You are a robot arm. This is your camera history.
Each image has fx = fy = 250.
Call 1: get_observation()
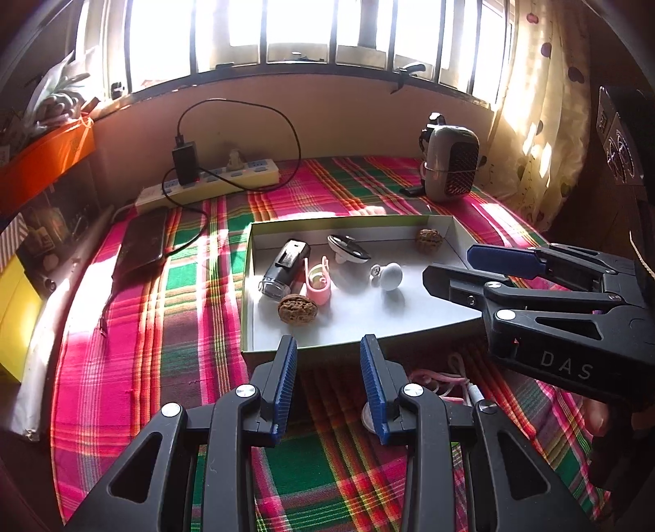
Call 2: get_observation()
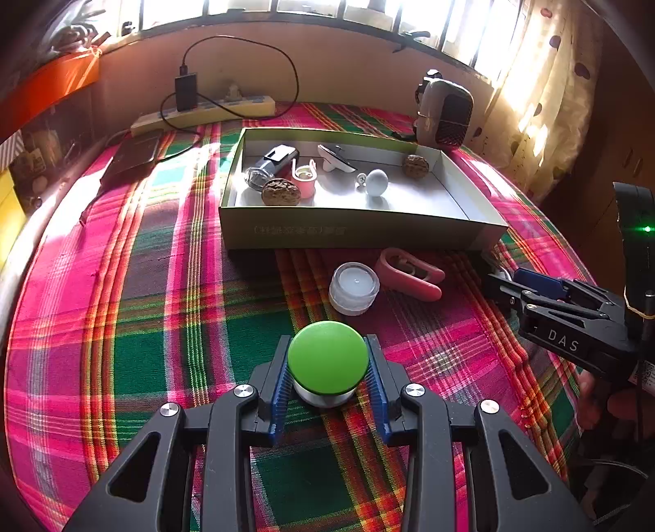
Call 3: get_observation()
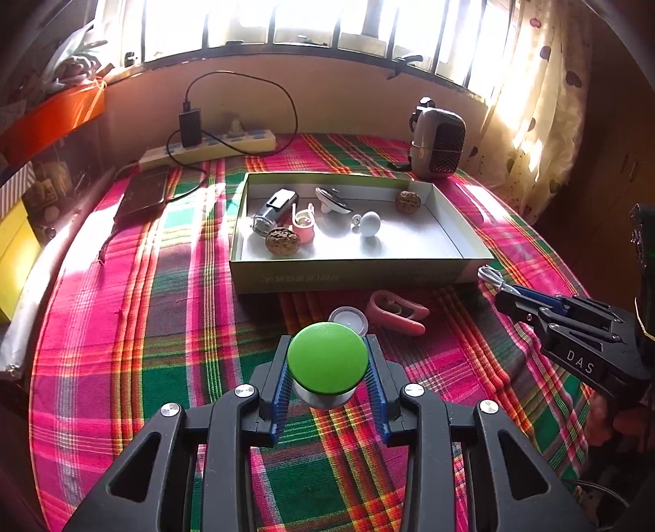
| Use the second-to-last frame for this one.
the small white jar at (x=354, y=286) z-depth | 13.9 cm |
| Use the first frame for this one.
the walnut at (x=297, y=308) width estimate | 3.1 cm |
